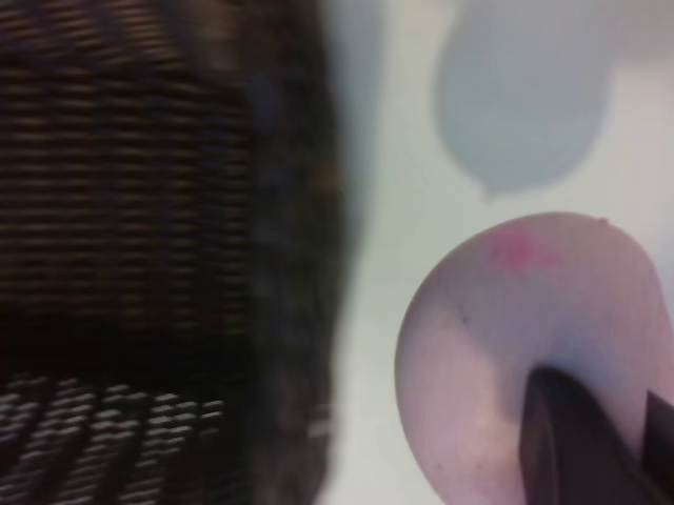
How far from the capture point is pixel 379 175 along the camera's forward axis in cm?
22.7

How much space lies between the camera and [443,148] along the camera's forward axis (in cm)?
22.5

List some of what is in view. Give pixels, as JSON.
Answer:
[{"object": "dark-brown woven wicker basket", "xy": [159, 243]}]

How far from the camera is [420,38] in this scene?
21.8cm

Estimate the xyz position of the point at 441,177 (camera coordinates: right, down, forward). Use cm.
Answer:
(4.2, -2.7, 22.5)

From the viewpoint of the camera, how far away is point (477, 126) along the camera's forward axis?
222 mm

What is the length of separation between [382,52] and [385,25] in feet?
0.033

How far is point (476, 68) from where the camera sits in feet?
0.718

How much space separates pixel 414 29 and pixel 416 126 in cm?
3.8

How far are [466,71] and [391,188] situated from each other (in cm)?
5.6

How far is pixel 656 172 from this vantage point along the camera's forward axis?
22.2cm

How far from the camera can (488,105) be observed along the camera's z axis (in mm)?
220

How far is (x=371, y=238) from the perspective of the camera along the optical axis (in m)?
0.229

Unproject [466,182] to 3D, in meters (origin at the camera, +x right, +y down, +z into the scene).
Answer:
(0.052, -0.024, 0.225)

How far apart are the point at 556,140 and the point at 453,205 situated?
4.8 centimetres
